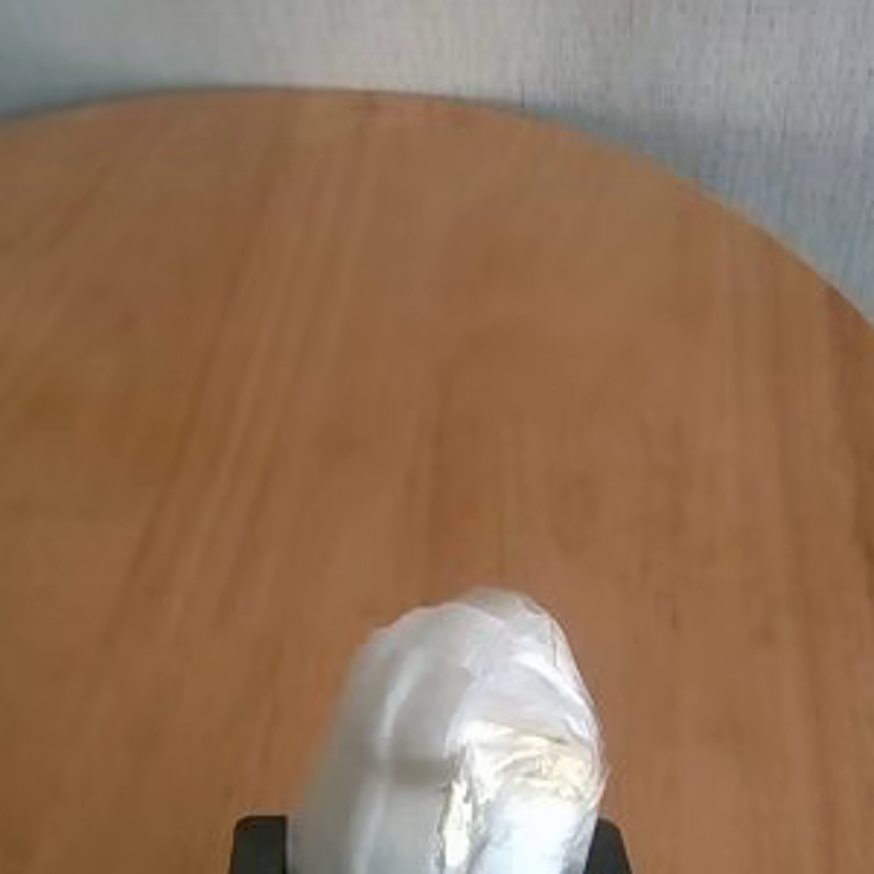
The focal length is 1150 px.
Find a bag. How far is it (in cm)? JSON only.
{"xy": [458, 785], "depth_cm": 13.8}
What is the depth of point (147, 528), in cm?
34.0
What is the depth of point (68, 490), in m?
0.357
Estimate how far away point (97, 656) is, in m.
0.313
